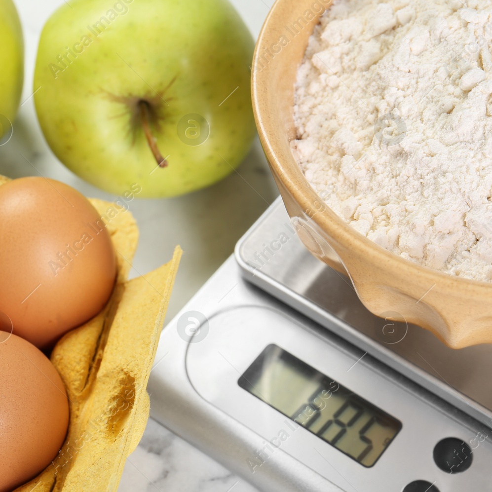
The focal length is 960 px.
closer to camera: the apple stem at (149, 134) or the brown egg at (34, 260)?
Should be the brown egg.
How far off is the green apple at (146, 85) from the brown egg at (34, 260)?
Roughly 7.9 centimeters.
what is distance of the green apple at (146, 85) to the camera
It's 31.1 centimeters away.
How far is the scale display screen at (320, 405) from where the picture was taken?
Around 27.5 centimeters.
